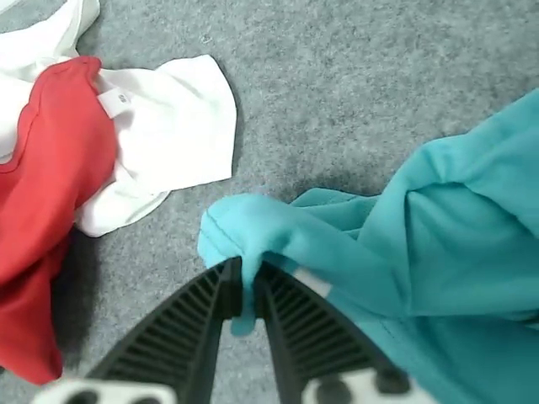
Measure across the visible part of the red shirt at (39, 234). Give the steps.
Real size: about 19.8 cm
Edge pixels: (6, 367), (84, 56)
Size in pixels = sqrt((84 - 6)^2 + (367 - 56)^2) = 321 px
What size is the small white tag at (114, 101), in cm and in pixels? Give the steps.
Real size: about 1.6 cm
Edge pixels: (103, 108), (125, 95)
Size in pixels = sqrt((125 - 103)^2 + (108 - 95)^2) = 26 px
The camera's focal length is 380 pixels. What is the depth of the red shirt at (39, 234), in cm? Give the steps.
Depth = focal length * real size / size in pixels = 380 * 19.8 / 321 = 23.4 cm
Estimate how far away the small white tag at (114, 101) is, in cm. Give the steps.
Depth = focal length * real size / size in pixels = 380 * 1.6 / 26 = 23.4 cm
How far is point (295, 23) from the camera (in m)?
0.233
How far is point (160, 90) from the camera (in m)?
0.248
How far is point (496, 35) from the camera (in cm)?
17.8
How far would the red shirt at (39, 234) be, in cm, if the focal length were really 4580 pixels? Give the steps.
Depth = focal length * real size / size in pixels = 4580 * 19.8 / 321 = 282.5 cm
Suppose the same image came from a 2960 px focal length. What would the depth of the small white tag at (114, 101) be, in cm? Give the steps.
Depth = focal length * real size / size in pixels = 2960 * 1.6 / 26 = 182.2 cm
